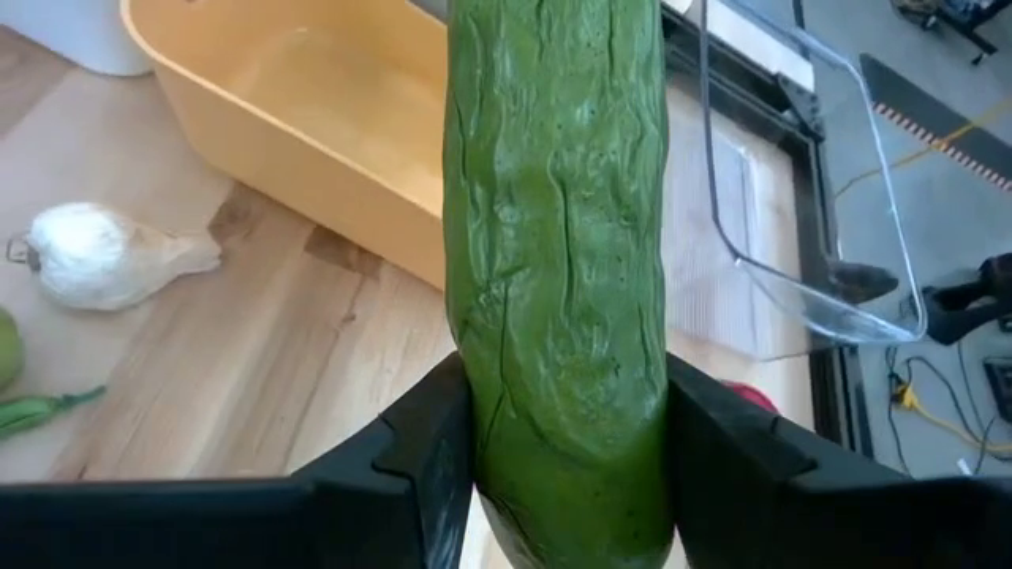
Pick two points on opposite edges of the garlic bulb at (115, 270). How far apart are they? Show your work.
Physical size ≈ 3.8 cm
Edges: (105, 310), (130, 220)
Apparent size = √((130 - 105)² + (310 - 220)²) = 93 px
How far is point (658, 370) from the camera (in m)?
0.087
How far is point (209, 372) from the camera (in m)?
0.221
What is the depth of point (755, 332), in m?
0.373
